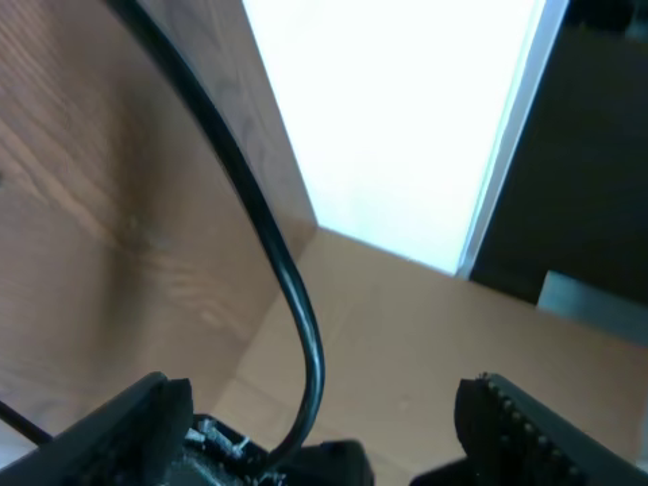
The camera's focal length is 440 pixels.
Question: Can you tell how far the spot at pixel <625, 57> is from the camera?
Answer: 1281 millimetres.

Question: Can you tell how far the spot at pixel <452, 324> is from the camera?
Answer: 949 millimetres.

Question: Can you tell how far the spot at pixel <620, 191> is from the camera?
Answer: 1103 millimetres.

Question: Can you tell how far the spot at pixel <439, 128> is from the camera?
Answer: 612 millimetres.

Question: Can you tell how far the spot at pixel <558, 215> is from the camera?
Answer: 1061 millimetres.

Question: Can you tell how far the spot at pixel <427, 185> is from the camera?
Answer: 747 millimetres.

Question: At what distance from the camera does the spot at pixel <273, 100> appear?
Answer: 715 millimetres.

